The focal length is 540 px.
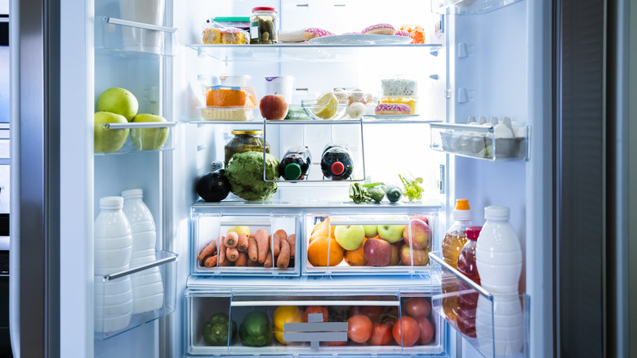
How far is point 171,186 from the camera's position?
181 cm

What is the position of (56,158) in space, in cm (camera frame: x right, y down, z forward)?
(-58, -5, 121)

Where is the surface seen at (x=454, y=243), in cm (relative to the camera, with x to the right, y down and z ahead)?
(39, 19, 154)

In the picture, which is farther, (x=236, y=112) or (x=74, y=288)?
(x=236, y=112)

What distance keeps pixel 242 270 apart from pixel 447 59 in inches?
40.9

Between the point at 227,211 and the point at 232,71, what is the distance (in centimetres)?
70

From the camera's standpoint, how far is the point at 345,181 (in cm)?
195

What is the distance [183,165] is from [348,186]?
2.37ft

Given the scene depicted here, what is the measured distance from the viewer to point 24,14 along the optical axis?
45.7 inches

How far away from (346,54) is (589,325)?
4.46 feet

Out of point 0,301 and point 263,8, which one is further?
point 263,8

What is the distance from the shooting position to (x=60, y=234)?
4.02ft

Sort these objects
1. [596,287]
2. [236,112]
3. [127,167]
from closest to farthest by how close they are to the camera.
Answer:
[596,287], [127,167], [236,112]

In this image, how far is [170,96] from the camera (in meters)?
1.78

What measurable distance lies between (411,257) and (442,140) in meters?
0.53

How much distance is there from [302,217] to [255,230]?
0.19 metres

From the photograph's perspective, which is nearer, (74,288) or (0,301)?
(74,288)

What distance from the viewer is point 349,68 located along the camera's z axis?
229 centimetres

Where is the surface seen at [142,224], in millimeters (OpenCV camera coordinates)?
(-485, 125, 1490)

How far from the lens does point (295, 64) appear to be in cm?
231

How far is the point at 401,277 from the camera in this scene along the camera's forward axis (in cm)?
201

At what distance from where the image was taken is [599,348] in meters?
1.08

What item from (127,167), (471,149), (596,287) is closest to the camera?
(596,287)
